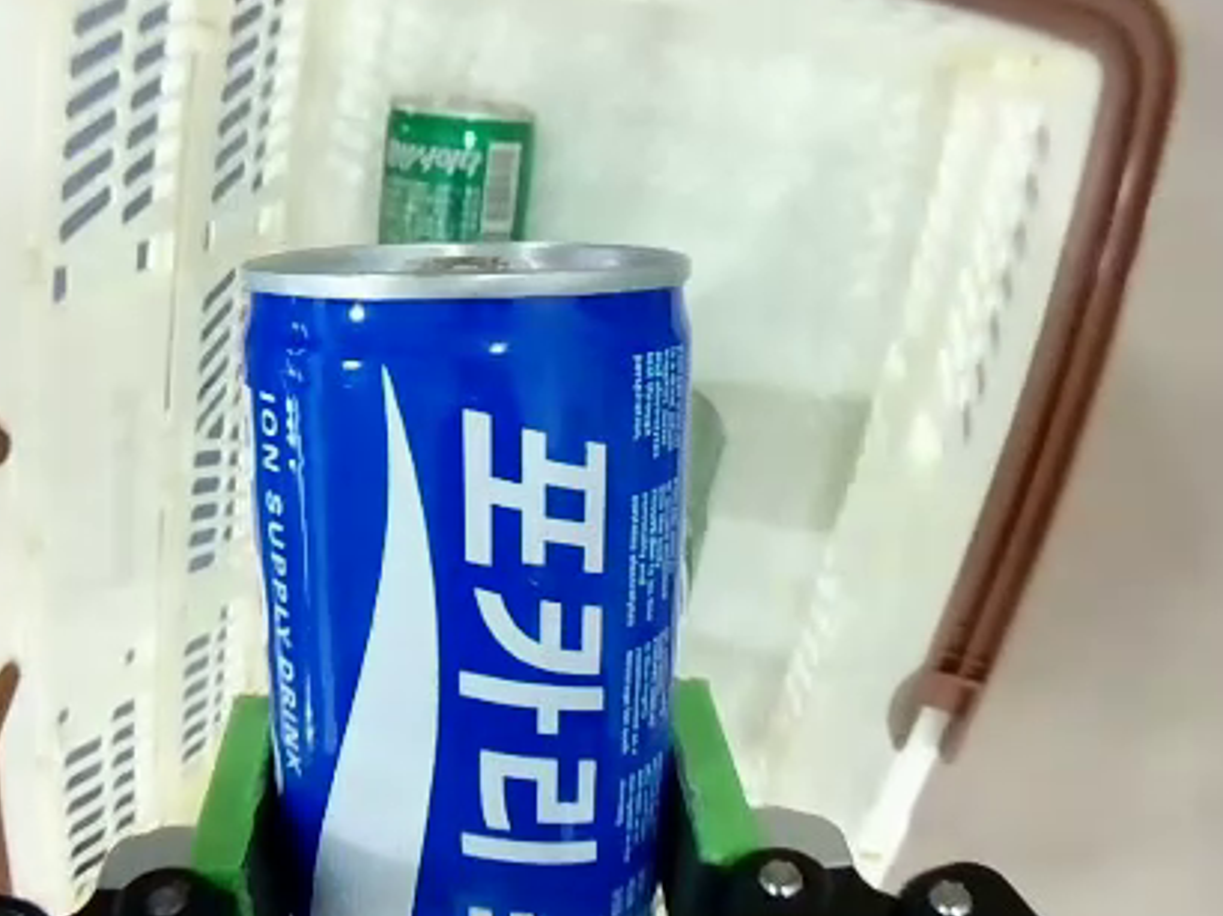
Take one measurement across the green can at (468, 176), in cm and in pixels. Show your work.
Actual size ~ 4.9 cm
Endpoints: (384, 171), (530, 180)
Apparent size = sqrt((530 - 384)**2 + (180 - 171)**2) = 146 px
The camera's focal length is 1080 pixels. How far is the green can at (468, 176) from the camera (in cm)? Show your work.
Distance from the camera = focal length * actual size / apparent size = 1080 * 4.9 / 146 = 36.2 cm
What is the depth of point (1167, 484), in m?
0.356
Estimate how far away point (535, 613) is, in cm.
10.8
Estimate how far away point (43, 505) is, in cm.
29.8
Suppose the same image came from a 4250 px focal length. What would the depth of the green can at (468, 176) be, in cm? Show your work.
Distance from the camera = focal length * actual size / apparent size = 4250 * 4.9 / 146 = 142.6 cm
